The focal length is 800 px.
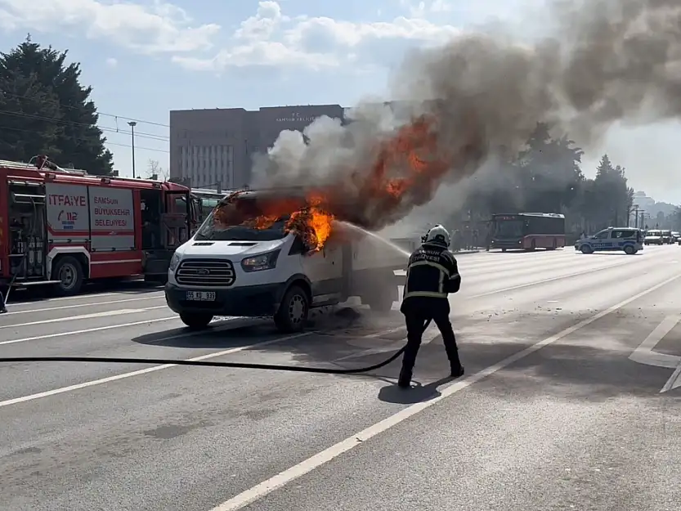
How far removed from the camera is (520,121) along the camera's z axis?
1507 centimetres

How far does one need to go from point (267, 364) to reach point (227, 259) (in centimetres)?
254

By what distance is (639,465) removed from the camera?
5.42 metres

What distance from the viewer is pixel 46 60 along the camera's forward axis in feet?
178

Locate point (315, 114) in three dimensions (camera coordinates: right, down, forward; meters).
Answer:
(-1.88, -10.48, 58.93)

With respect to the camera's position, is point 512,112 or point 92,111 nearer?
point 512,112

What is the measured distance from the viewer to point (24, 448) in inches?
227

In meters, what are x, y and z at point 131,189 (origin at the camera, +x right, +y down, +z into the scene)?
(-5.58, -1.77, 21.17)

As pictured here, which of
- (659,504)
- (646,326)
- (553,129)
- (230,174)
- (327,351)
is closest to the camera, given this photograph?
(659,504)

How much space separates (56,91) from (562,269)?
38.3m

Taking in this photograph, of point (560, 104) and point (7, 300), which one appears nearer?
point (560, 104)

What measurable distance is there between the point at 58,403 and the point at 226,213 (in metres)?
6.11

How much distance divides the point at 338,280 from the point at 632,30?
689 centimetres

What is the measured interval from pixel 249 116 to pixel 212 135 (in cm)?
559

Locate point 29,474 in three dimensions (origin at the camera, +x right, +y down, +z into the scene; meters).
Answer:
(-2.03, 1.43, 5.17)

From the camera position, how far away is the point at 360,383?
8197 millimetres

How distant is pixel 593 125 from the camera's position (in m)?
15.5

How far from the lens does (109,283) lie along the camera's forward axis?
22.9 m

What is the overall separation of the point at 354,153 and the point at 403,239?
2182 millimetres

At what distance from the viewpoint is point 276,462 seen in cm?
542

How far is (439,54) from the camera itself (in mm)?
14893

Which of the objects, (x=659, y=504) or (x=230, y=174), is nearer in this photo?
(x=659, y=504)

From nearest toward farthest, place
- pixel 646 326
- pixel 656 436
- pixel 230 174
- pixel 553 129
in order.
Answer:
pixel 656 436, pixel 646 326, pixel 553 129, pixel 230 174
